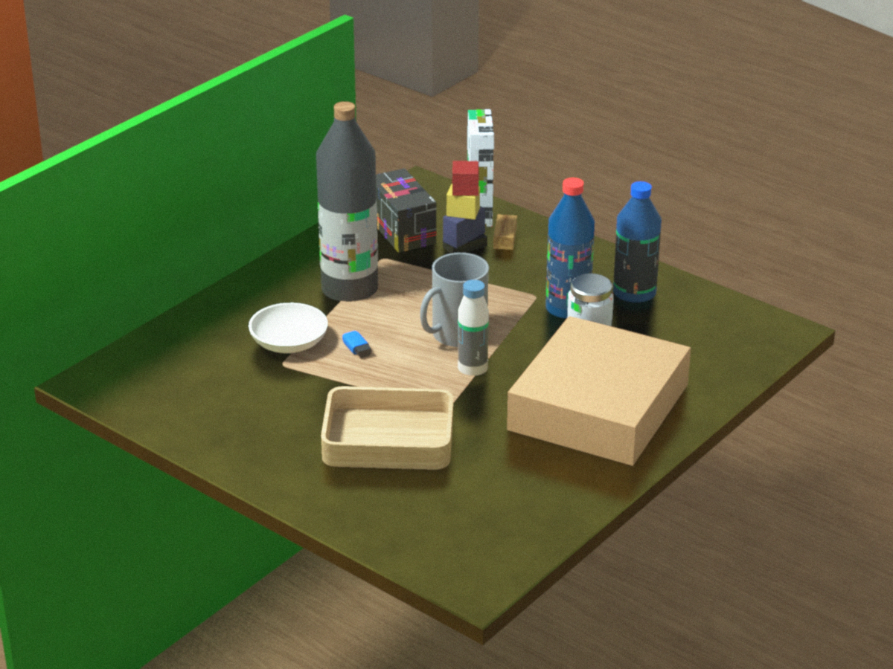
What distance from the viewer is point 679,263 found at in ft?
15.39

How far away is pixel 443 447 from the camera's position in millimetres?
2667

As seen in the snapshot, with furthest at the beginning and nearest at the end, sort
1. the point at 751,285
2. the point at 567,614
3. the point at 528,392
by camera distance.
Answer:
the point at 751,285 → the point at 567,614 → the point at 528,392

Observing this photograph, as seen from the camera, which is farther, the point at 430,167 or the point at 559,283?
the point at 430,167

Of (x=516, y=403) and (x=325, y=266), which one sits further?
(x=325, y=266)

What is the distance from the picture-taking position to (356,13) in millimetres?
5460

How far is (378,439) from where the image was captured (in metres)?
2.73

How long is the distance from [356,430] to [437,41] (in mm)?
2750

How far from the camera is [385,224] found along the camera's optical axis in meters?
3.18

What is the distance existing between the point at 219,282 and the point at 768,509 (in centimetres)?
135.8

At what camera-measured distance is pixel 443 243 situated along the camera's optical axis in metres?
3.17

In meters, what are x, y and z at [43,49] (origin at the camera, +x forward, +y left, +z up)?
(5.666, 1.151, 0.815)

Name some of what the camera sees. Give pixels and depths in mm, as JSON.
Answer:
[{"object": "block", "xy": [504, 232], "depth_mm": 3168}, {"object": "box", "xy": [405, 211], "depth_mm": 3122}]

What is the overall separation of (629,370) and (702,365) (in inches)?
6.87

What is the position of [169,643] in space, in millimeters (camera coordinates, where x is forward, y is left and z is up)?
(3574, 499, -557)

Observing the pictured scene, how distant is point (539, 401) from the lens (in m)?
2.71

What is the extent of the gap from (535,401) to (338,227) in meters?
0.46

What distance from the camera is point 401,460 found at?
8.787 ft
